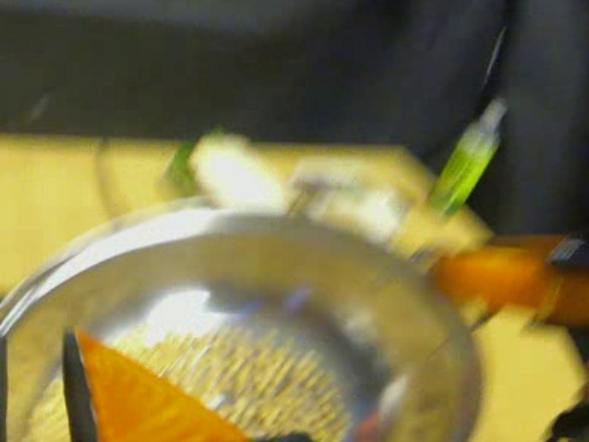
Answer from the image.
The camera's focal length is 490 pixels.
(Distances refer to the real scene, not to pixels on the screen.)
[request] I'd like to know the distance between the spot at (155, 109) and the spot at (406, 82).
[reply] 21.2 in
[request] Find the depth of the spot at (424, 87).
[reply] Around 38.4 in.
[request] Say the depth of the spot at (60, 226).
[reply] It's 17.0 in away.
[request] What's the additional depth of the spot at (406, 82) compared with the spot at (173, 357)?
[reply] 27.3 in.
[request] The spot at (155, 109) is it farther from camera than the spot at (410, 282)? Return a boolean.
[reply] True
